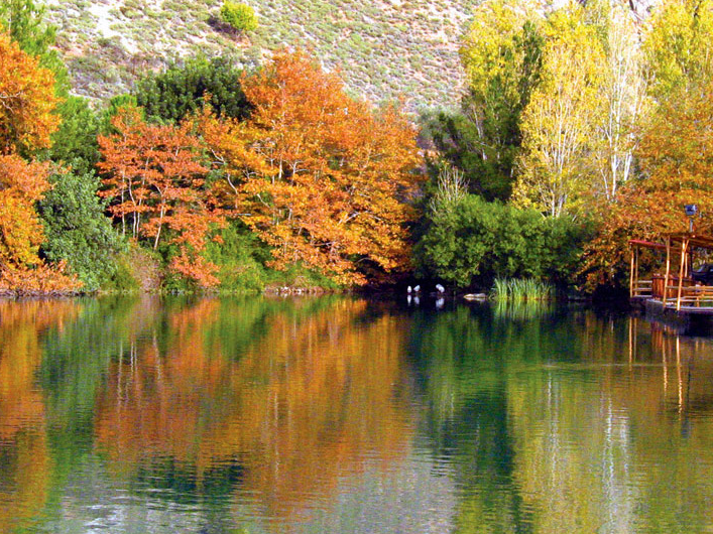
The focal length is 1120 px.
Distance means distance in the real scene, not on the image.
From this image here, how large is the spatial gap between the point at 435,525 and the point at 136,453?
13.4 ft

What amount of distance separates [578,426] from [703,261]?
102 feet

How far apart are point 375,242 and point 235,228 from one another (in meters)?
6.28

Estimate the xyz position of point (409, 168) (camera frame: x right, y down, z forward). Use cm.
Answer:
(250, -460, 5229)

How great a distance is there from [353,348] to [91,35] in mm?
55486

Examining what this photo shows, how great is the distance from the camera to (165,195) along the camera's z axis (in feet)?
144

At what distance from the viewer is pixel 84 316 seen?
3134 cm

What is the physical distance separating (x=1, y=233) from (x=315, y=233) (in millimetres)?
12946

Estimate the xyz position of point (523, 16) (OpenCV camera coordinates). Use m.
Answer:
(8.17, -12.23, 54.31)

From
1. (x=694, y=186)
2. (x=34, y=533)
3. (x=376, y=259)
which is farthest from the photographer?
(x=376, y=259)

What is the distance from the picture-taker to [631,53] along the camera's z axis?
145ft

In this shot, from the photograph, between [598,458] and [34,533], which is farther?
[598,458]

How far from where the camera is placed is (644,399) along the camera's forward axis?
16.4 m

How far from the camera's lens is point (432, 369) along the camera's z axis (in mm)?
20071

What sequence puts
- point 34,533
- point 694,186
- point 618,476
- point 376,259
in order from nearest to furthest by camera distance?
point 34,533, point 618,476, point 694,186, point 376,259

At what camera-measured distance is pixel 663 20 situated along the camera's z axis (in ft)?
163

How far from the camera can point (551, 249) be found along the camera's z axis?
144ft

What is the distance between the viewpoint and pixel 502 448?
1265 cm

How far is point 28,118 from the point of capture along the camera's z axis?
3942 cm

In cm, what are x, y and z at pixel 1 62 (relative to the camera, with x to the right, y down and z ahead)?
(-1194, -688, 3815)

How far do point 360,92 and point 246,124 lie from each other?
30.5 metres

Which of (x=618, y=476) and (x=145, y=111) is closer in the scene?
(x=618, y=476)
